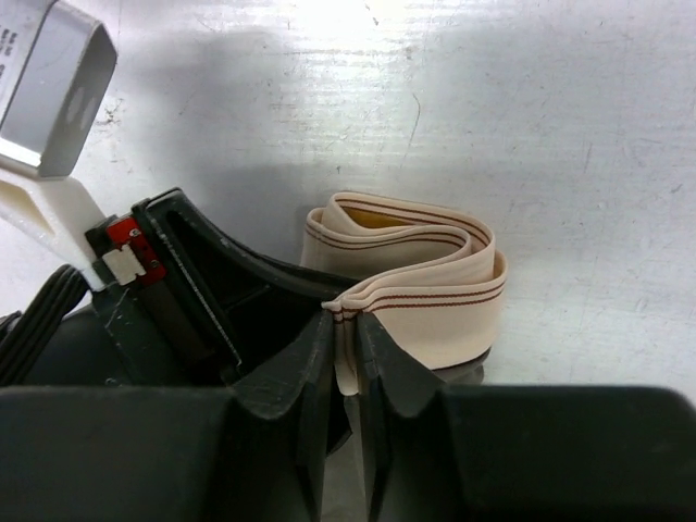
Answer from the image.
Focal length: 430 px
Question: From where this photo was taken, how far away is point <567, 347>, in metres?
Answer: About 0.199 m

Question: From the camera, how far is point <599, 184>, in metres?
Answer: About 0.168 m

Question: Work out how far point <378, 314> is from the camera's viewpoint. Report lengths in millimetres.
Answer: About 151 mm

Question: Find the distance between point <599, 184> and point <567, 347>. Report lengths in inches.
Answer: About 3.0 in

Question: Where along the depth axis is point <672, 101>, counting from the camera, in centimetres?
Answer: About 15.2 cm

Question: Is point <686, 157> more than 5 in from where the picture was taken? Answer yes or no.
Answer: Yes

